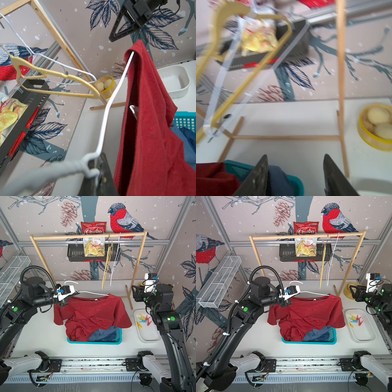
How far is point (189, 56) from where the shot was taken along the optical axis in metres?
0.665

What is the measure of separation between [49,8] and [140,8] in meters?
0.647

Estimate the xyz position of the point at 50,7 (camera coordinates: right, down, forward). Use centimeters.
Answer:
(-28.9, -50.6, 64.1)

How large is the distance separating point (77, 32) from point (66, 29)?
0.082 metres

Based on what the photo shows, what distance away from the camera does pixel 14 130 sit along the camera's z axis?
361 mm

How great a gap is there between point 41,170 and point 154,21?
0.736m

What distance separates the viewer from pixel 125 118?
0.464ft

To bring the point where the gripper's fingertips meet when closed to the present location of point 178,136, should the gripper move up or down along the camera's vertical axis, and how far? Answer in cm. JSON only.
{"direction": "down", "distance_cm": 6.5}

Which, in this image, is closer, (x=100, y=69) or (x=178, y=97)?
(x=178, y=97)

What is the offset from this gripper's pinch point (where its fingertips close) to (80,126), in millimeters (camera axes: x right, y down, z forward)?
(-113, 130, 648)

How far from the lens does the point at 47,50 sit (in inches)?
25.52

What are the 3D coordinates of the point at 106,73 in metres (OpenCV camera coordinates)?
(0.066, -0.197, 0.925)

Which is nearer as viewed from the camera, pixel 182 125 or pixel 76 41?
pixel 182 125

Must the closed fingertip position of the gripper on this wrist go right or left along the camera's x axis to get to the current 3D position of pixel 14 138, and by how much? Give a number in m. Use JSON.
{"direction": "left", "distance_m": 0.277}

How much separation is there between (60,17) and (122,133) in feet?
2.582

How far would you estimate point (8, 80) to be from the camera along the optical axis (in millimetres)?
510

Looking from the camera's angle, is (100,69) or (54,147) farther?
(100,69)

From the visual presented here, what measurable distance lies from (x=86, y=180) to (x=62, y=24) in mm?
833

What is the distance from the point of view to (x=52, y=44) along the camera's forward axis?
688 millimetres

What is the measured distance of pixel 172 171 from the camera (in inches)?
10.22

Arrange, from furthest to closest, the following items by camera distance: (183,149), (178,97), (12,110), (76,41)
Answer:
(76,41)
(178,97)
(12,110)
(183,149)

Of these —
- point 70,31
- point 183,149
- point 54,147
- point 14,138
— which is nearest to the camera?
point 183,149

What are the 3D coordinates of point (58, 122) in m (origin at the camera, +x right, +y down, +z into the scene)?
(-0.261, 0.150, 0.713)

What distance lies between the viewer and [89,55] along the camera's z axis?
0.833m

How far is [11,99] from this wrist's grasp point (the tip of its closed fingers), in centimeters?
45.3

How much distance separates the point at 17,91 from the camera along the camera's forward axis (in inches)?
18.65

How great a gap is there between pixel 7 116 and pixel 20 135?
7.7 cm
